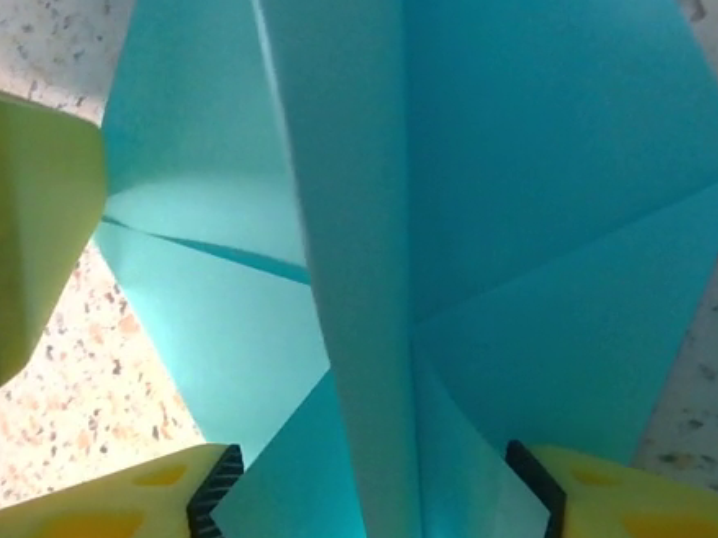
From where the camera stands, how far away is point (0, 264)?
72 mm

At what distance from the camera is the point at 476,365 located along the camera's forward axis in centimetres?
9.9

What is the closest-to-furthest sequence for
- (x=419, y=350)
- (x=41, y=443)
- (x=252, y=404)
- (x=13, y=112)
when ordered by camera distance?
(x=13, y=112), (x=419, y=350), (x=252, y=404), (x=41, y=443)

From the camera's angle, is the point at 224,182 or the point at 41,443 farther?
the point at 41,443

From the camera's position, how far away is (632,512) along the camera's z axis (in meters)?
0.070

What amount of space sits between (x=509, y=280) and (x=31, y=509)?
67 mm

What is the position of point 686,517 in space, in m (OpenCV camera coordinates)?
(0.035, 0.027, 0.069)

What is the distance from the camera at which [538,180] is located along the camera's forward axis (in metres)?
0.090

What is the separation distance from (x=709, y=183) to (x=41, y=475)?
16.5 cm

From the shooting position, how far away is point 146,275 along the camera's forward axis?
130 mm

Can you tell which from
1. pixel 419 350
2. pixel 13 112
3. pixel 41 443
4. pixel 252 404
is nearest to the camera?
pixel 13 112

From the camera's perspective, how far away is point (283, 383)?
11.9 centimetres

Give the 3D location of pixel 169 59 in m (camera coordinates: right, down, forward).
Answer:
(-0.035, -0.038, 0.115)

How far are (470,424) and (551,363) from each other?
0.62 inches

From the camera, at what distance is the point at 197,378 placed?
131mm

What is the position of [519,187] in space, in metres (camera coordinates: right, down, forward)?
(0.023, -0.012, 0.092)

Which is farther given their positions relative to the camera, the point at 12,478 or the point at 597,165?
the point at 12,478

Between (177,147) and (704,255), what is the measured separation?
88mm

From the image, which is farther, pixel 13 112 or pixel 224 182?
pixel 224 182

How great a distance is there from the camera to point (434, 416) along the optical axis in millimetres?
102

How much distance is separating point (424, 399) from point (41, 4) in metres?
0.123

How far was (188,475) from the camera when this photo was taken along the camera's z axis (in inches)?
3.14
